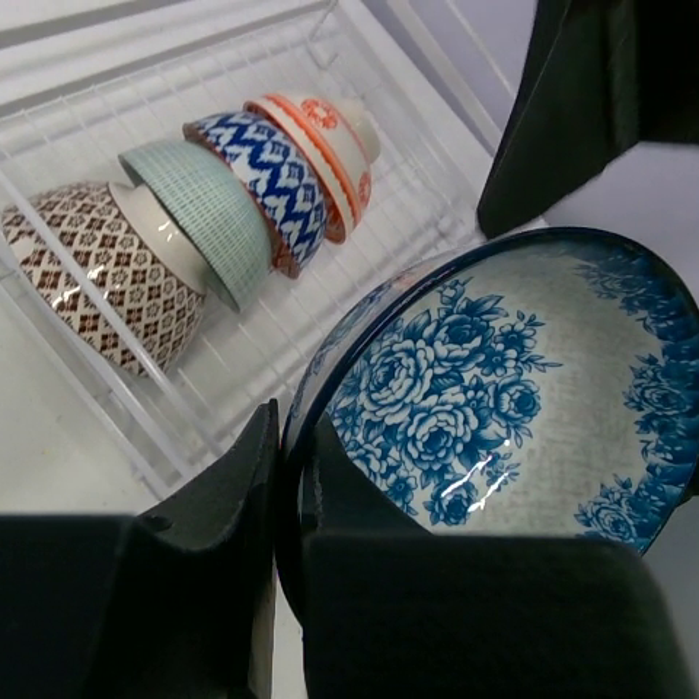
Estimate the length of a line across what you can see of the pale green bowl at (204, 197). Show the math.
Real size ≈ 9.3 cm
Opposite edges: (156, 141), (262, 282)
Size in the image = √((262 - 156)² + (282 - 141)²) = 176 px
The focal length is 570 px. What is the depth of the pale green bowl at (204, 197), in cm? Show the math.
Depth = focal length · real size / size in the image = 570 · 9.3 / 176 = 30.1 cm
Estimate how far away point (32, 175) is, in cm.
38.6
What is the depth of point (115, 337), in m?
0.265
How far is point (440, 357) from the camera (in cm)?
16.6
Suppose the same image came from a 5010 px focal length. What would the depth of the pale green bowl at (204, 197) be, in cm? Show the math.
Depth = focal length · real size / size in the image = 5010 · 9.3 / 176 = 264.7 cm
